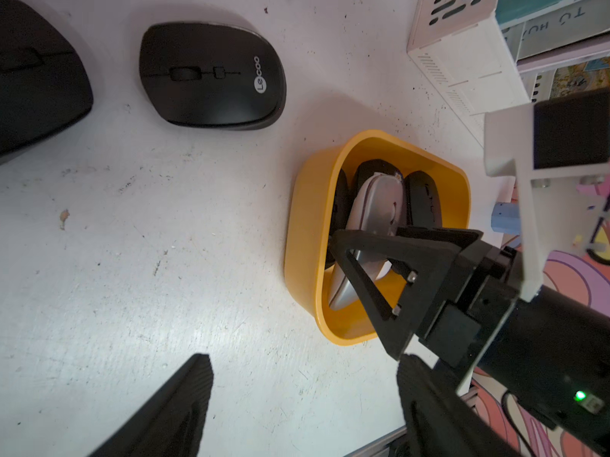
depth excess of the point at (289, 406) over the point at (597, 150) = 0.156 m.
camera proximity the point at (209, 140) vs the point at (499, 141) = The point at (499, 141).
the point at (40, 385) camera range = 0.148 m.
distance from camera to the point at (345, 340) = 0.207 m.
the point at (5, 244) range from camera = 0.131 m.
